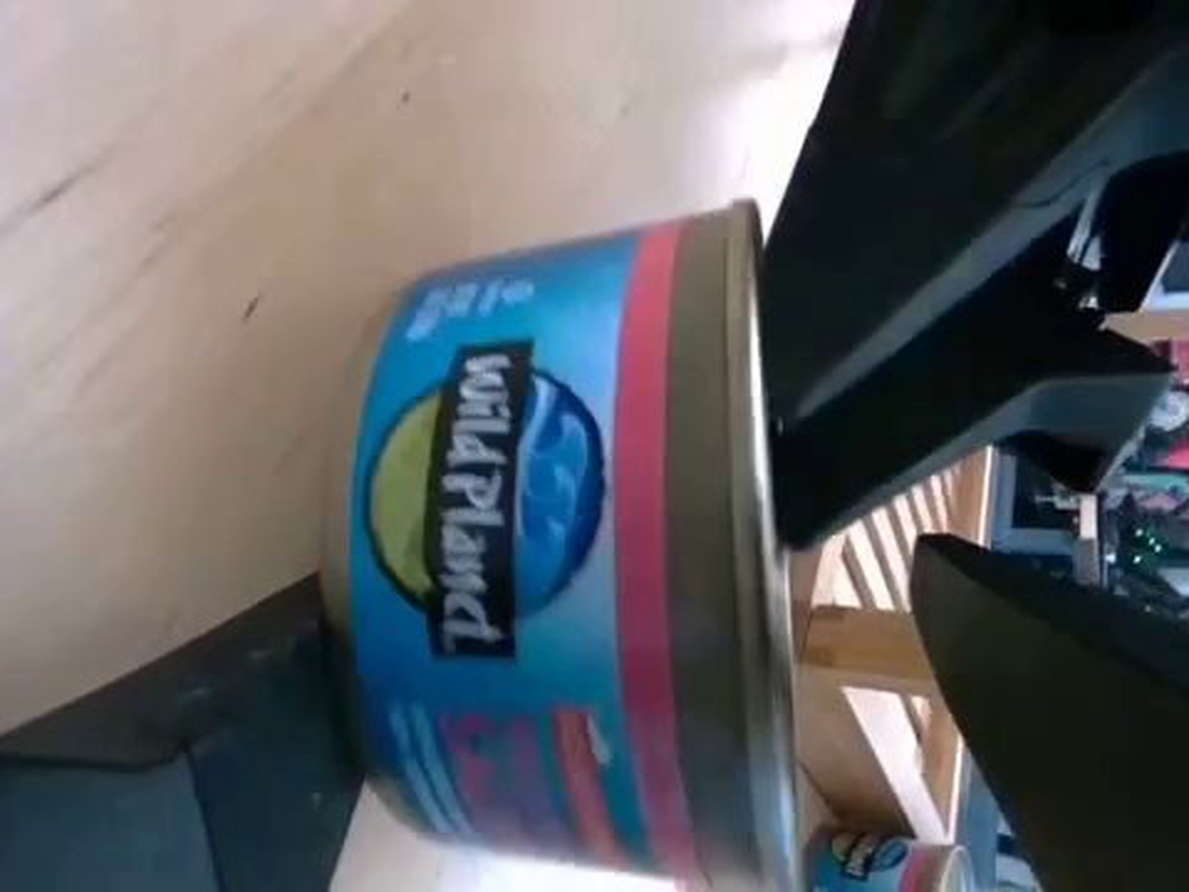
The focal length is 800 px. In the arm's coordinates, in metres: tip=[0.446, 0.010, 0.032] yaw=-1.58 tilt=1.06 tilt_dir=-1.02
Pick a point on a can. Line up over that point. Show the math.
Can: at (556, 556)
Where the gripper would land: (490, 577)
Gap right in the picture: about -0.036 m (as if seen from straight overhead; perspective puts the point's pixel right of the landing spot)
Gap up in the picture: about 0.004 m
Picture right, in the arm's axes = (cos(yaw), sin(yaw)) = (cos(-1.58), sin(-1.58)) = (-0.009, -1.000)
Picture up, in the arm's axes = (-sin(yaw), cos(yaw)) = (1.000, -0.009)
Move = gap right * picture right + gap up * picture up = -0.036 * (-0.009, -1.000) + 0.004 * (1.000, -0.009) = (0.004, 0.036) m
Target = tip + move = (0.446, 0.010) + (0.004, 0.036) = (0.450, 0.046) m
Length of the move = sqrt(0.004^2 + 0.036^2) = 0.036 m
Lined up before moving (within 0.02 m)? 0.036 >= 0.02, so no
